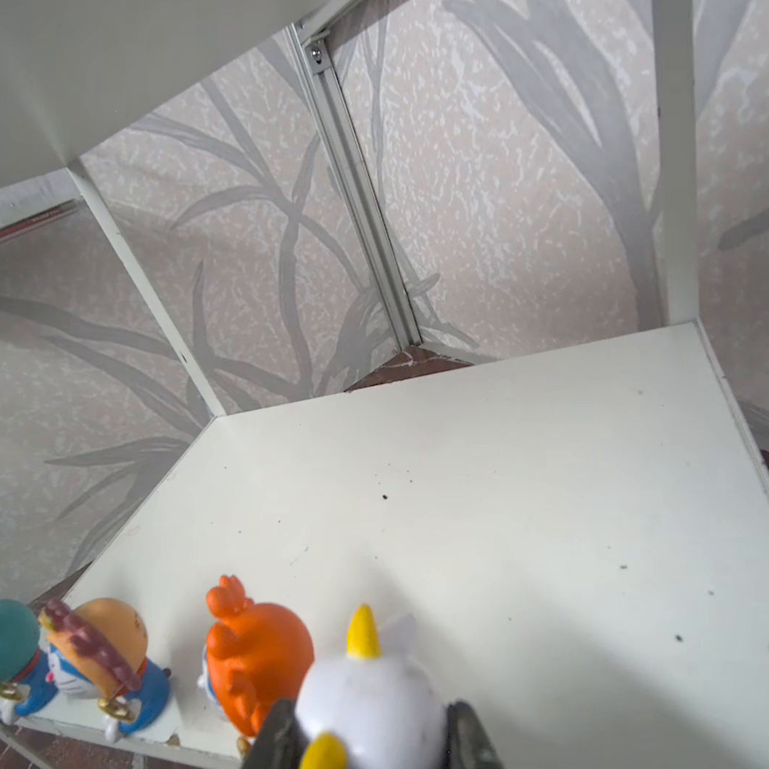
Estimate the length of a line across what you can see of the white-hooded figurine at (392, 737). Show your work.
Physical span ≈ 2.3 cm
Opposite edges: (307, 742), (445, 735)
Span in the image = √((445 - 307)² + (742 - 735)²) = 138 px
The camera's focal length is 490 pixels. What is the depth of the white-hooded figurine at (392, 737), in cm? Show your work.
Distance = focal length · physical span / span in the image = 490 · 2.3 / 138 = 8.2 cm
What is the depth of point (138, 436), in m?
0.659
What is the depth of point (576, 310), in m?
0.496
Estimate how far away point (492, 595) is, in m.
0.152
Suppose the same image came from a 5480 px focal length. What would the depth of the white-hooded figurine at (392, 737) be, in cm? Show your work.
Distance = focal length · physical span / span in the image = 5480 · 2.3 / 138 = 91.3 cm
